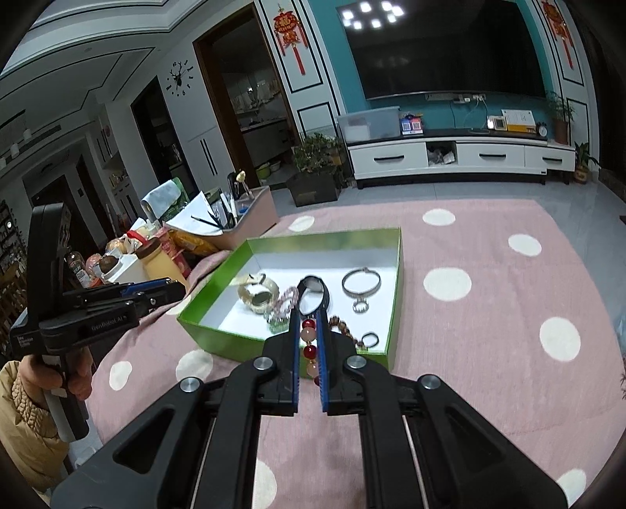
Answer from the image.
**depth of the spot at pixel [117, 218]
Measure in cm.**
337.3 cm.

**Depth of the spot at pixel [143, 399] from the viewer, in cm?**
25.7 cm.

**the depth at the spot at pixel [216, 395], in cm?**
6.2 cm.

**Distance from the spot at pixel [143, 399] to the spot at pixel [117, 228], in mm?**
4730 mm.

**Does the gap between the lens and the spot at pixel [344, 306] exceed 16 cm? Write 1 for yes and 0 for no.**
1

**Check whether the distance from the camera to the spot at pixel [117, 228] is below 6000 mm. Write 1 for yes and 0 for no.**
1

